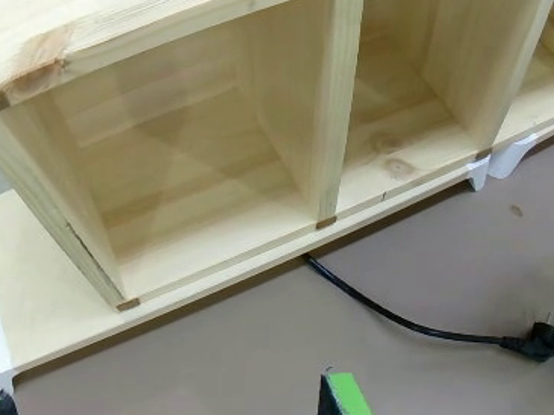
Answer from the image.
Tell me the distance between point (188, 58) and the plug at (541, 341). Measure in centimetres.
about 42.8 cm
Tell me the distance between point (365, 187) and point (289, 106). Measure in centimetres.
about 11.6 cm
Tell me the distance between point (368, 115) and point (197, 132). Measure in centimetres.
about 17.2 cm
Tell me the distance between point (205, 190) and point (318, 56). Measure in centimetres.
about 20.8 cm
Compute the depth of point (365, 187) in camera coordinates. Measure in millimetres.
about 505 mm
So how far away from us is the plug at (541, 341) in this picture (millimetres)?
about 469 mm
